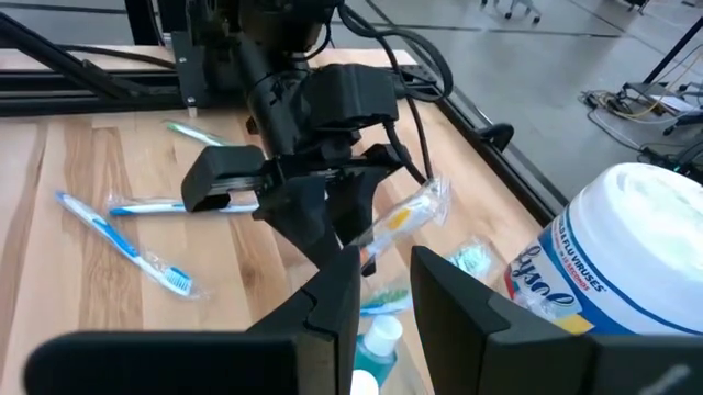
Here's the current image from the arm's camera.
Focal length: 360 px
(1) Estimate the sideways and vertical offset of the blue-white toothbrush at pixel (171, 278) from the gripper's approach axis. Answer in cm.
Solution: left: 17.5, down: 12.5
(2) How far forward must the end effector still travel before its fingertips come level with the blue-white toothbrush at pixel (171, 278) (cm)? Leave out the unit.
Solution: 18.2
